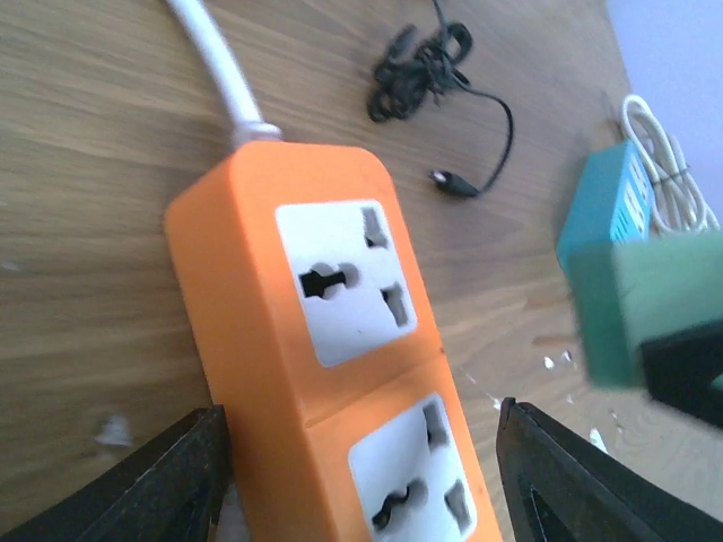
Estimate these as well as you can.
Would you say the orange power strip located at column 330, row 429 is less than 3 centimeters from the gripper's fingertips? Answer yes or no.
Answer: yes
